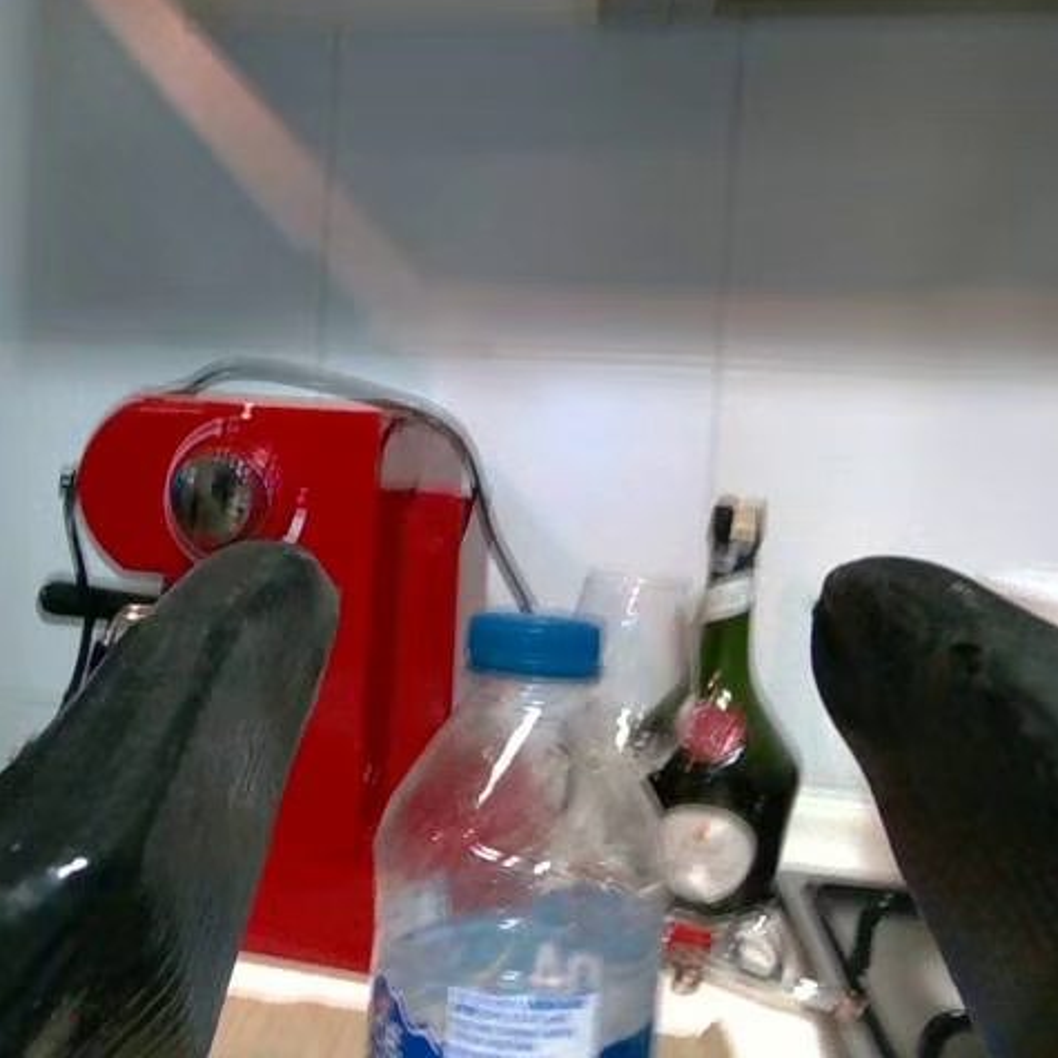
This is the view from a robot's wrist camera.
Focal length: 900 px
3D dist the bottle at (x=520, y=834) to the blue cap at (x=508, y=644) (metres): 0.04
object length the blue cap (metres): 0.03
sensor-to-bottle at (x=520, y=834) distance (metres): 0.19
